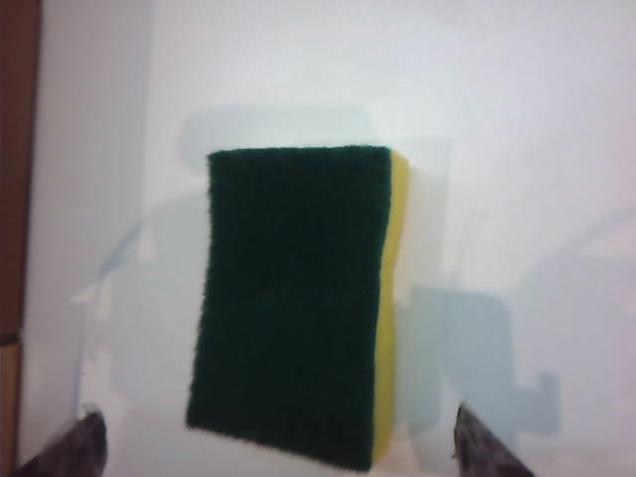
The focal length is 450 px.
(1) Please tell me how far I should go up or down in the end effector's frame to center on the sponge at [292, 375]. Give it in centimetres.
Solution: 4 cm down.
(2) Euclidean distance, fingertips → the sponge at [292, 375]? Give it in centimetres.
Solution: Approximately 6 cm.
